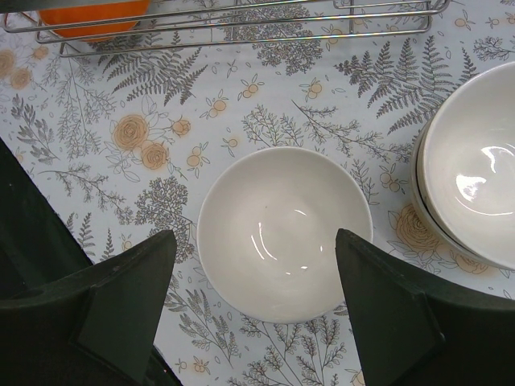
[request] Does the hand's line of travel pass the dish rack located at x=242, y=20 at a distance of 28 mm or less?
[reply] Yes
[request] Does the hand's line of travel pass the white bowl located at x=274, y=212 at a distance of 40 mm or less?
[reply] No
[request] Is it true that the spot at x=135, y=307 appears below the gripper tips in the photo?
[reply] Yes.
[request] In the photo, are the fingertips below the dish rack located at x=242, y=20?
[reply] Yes.
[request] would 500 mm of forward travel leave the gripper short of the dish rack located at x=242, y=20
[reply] No
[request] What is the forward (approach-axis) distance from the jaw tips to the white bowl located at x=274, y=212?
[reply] Around 8.5 cm forward.
